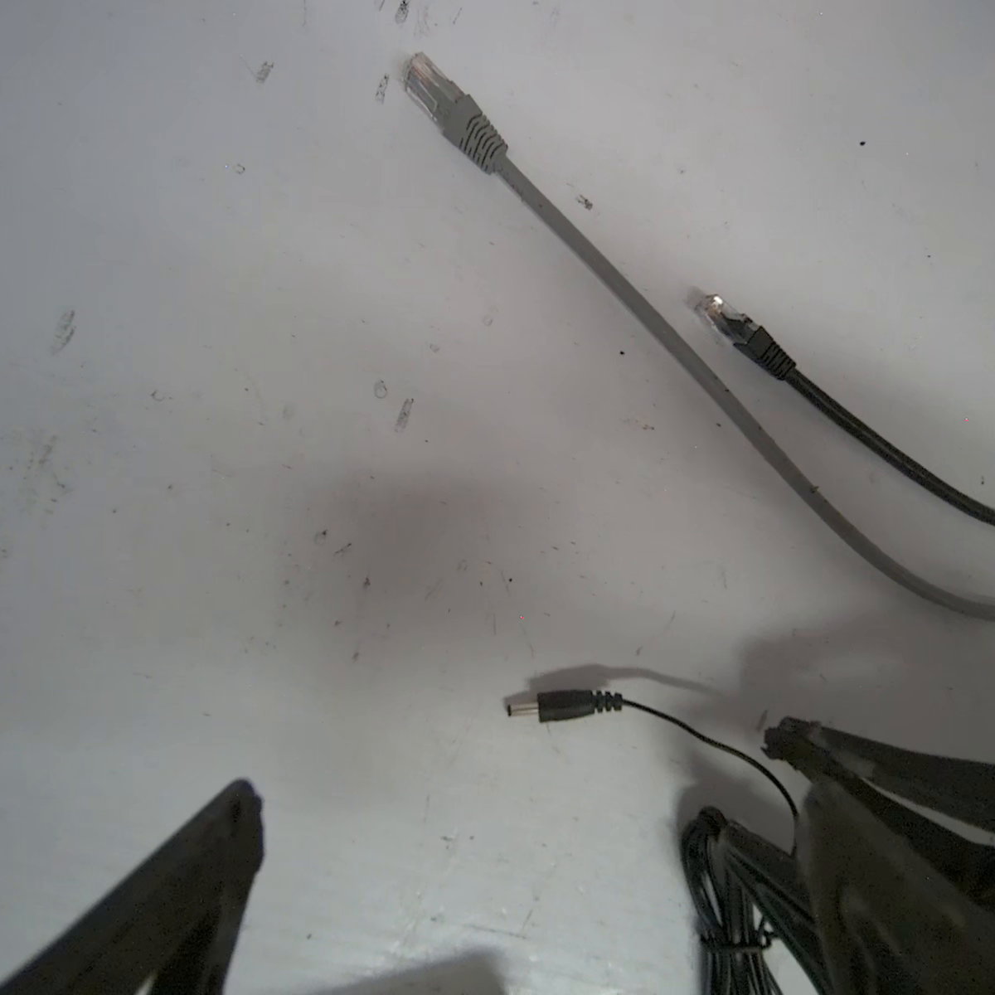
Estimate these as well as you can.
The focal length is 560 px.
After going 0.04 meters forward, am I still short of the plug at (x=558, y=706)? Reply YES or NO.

YES.

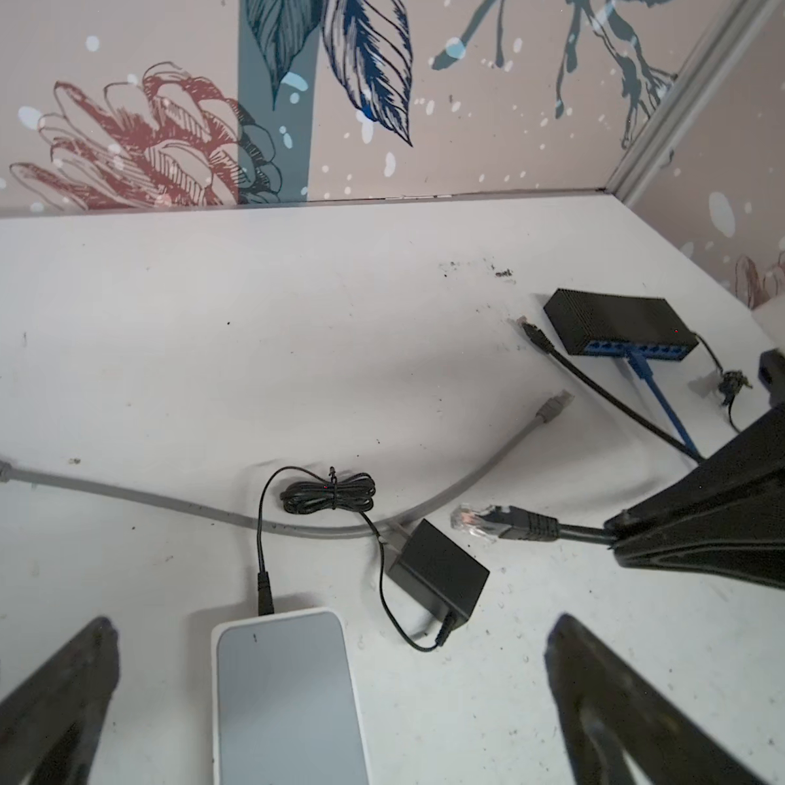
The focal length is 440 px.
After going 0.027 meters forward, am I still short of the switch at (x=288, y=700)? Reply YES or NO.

YES.

